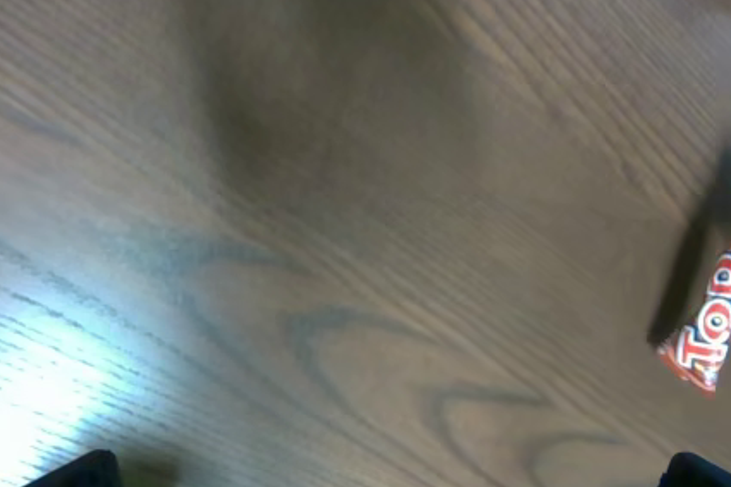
Question: The crinkled red packet at pixel <692, 351> sideways from the fingers: how far? Tell me briefly.
Answer: 22.9cm right, more or less.

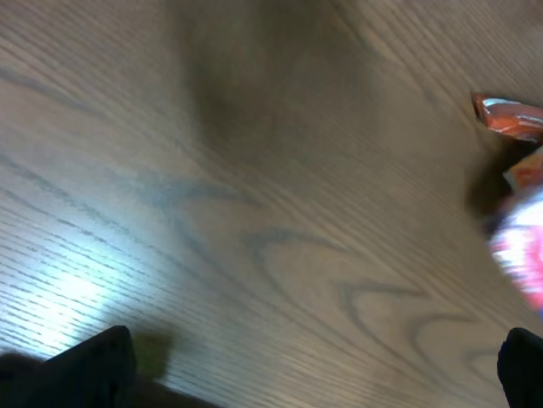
Question: The crinkled red packet at pixel <516, 119> sideways from the fingers: how far? Tell me briefly.
Answer: 21.7cm right, more or less.

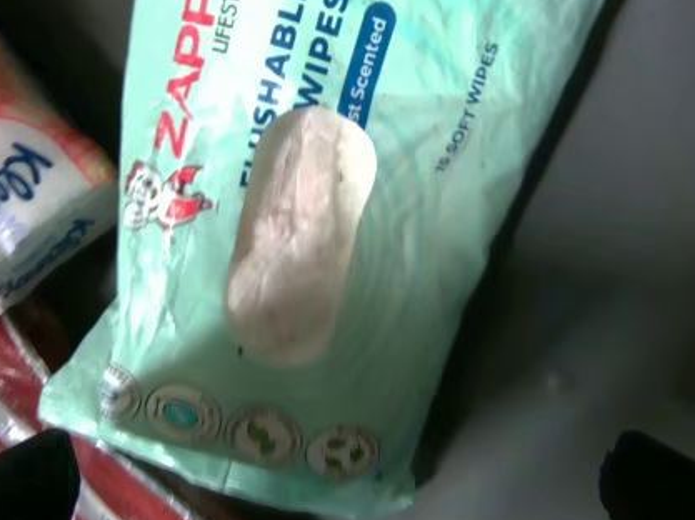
Question: The mint-green pack at pixel <432, 50> sideways from the fingers: how far? Tell me briefly.
Answer: 1.6cm right, more or less.

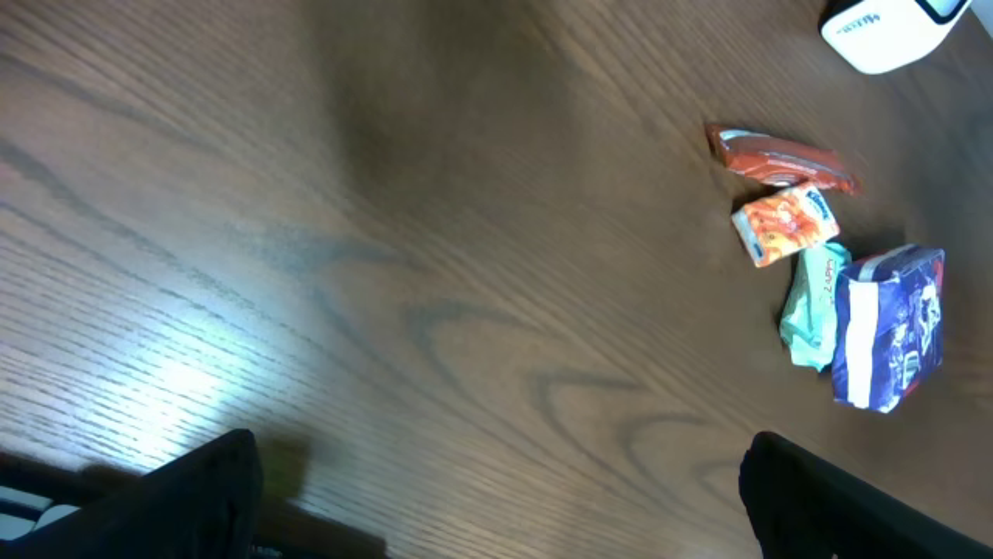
Question: The mint-green pack at pixel <809, 326> sideways from the fingers: how far? Tell me briefly.
Answer: 27.6cm right, more or less.

